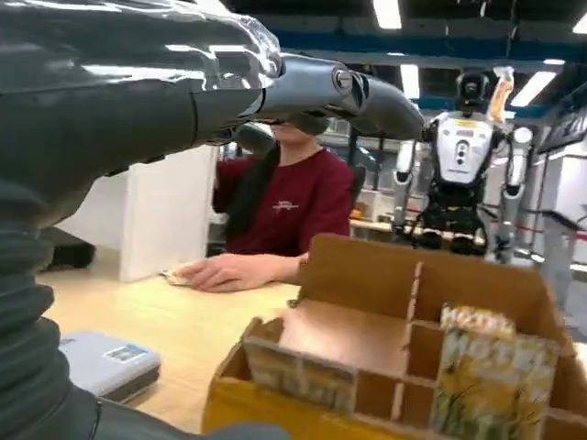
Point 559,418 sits 18.9 cm from the camera.
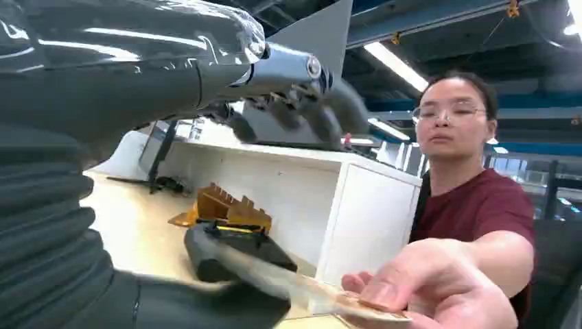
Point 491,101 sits 60.2 cm from the camera.
